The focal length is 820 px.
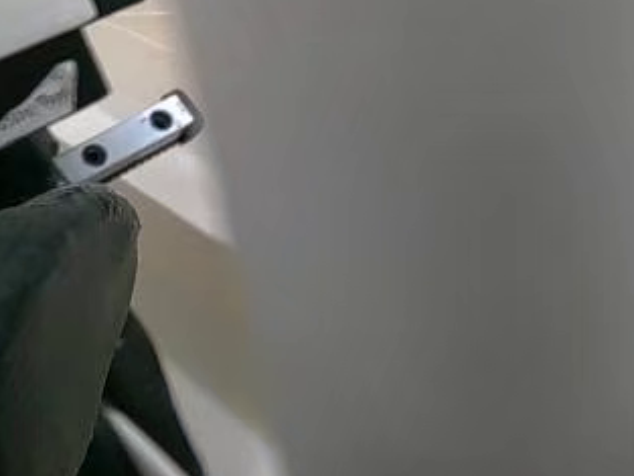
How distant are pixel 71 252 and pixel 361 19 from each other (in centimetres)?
3.7

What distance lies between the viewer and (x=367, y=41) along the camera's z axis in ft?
0.212

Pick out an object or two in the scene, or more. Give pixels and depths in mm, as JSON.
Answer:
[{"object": "leg", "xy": [426, 82], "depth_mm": 65}]

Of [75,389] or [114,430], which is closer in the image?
[75,389]

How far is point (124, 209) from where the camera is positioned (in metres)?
0.097

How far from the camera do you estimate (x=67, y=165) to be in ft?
0.575

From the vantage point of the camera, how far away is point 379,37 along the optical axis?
6.4 centimetres

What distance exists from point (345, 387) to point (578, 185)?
2.9cm

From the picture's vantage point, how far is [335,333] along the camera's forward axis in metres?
0.077

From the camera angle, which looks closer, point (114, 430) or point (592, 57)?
point (592, 57)

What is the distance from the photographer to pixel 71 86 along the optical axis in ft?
0.519

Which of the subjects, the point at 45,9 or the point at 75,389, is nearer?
the point at 75,389

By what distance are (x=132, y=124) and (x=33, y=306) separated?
11.8 centimetres

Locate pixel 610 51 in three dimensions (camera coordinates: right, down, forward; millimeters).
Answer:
(25, -16, 68)

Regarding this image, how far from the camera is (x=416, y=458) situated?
83 millimetres

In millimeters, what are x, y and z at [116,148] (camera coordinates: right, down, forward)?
(-44, -20, 180)

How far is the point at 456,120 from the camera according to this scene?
0.066 m
